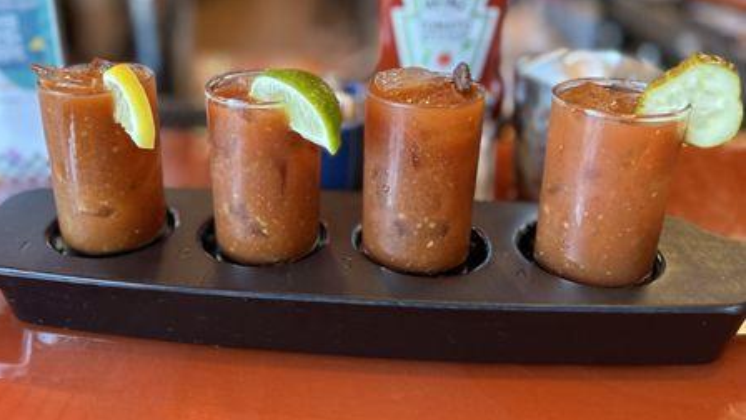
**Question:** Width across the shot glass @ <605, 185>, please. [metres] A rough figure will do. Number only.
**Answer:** 0.05

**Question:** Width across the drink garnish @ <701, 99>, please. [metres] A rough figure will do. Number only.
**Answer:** 0.04

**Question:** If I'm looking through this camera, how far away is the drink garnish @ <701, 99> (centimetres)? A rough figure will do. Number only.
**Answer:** 45

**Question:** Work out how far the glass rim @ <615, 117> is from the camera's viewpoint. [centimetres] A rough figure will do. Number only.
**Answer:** 45

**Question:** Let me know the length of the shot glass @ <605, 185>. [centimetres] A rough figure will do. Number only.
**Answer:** 9

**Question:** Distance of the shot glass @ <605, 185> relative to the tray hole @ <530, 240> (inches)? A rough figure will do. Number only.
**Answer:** 3

